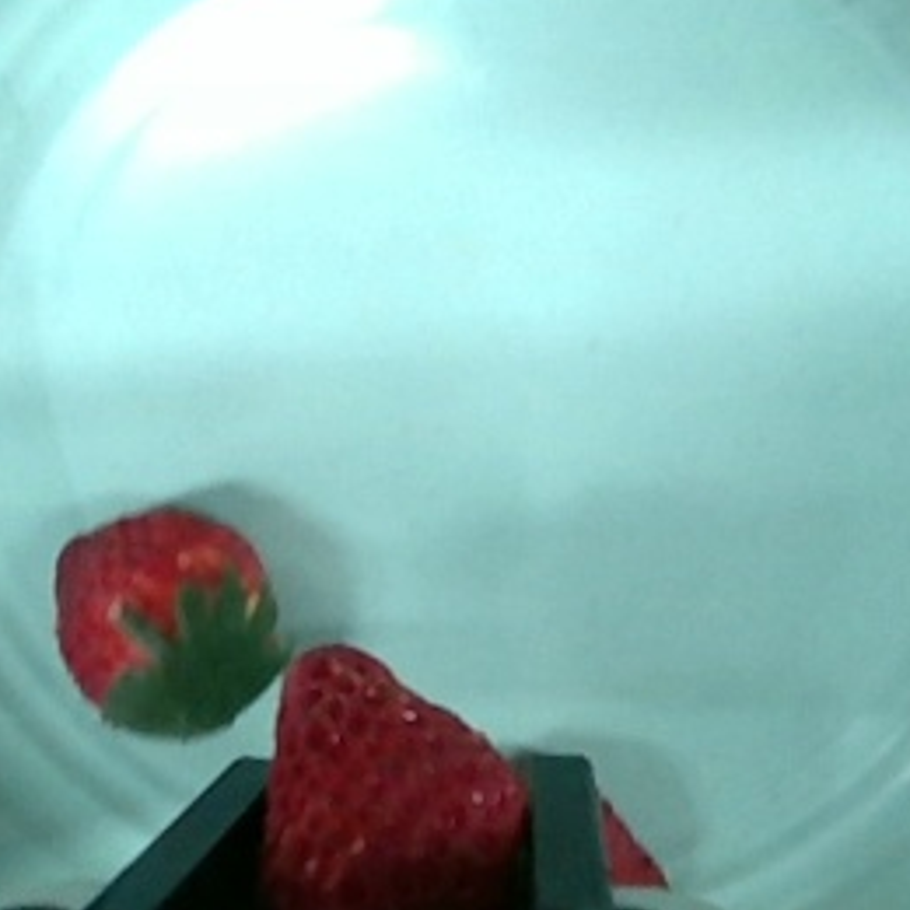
Prompt: For the red strawberry at pixel (173, 642) to be kept by the crop, which half of the frame should be trimmed off, left or right?
Response: right

Prompt: Which side, right or left, should the arm veer to deliberately nudge the red strawberry at pixel (173, 642)?
Response: left

